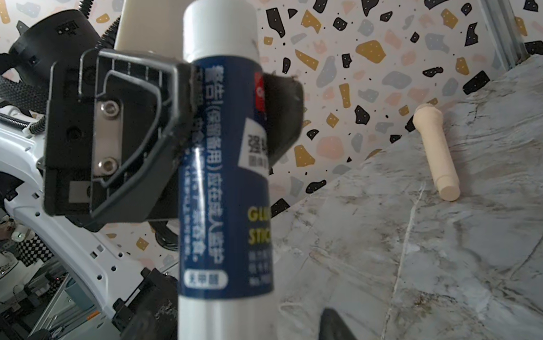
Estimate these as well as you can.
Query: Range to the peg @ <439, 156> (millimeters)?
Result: 558 millimeters
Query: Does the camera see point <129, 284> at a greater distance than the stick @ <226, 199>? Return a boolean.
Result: True
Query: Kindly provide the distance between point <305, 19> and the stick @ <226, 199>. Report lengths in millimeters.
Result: 681 millimeters
